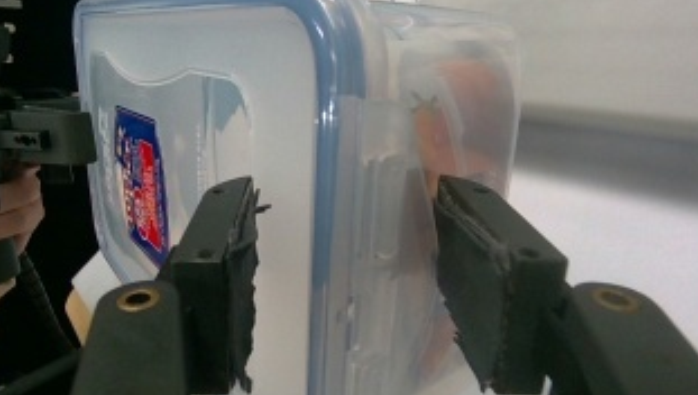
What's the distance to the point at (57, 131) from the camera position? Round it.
Depth: 21 cm.
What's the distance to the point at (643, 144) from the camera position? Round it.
Depth: 28 cm.
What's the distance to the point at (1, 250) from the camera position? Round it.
Depth: 28 cm.
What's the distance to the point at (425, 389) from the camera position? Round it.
Depth: 12 cm.
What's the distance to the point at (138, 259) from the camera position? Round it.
Depth: 23 cm.
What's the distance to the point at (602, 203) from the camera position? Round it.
Depth: 27 cm.
